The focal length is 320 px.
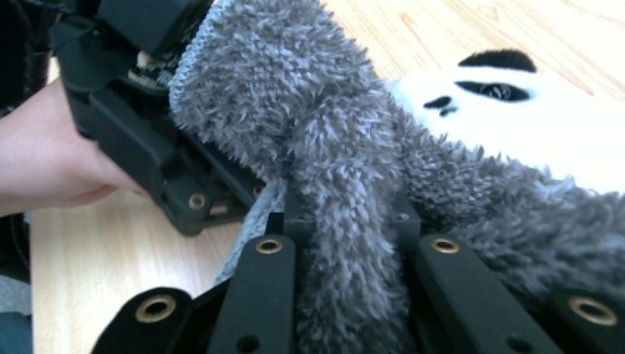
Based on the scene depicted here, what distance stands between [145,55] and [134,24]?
0.043 ft

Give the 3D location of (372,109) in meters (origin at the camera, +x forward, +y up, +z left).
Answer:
(0.087, 0.018, -0.016)

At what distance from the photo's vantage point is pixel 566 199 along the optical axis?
77 mm

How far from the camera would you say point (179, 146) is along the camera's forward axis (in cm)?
12.7

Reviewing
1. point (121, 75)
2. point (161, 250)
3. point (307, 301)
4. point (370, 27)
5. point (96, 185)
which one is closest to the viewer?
point (307, 301)

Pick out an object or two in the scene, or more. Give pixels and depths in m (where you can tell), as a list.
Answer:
- panda plush [516, 117]
- grey fuzzy sock [295, 95]: 0.088 m

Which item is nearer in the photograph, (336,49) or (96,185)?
(336,49)

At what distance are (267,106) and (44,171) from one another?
0.399ft

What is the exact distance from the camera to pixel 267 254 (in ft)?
0.23

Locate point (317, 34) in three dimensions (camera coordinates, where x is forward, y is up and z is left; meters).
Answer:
(0.090, 0.040, -0.002)

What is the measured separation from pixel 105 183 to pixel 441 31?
0.855 feet

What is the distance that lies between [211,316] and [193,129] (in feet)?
0.20

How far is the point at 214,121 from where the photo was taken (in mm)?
96

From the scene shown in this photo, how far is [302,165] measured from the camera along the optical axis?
8.7cm

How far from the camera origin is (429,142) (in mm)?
95

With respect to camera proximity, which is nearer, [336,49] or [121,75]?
[336,49]

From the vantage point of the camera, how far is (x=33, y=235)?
0.809 ft

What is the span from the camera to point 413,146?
9.7 centimetres
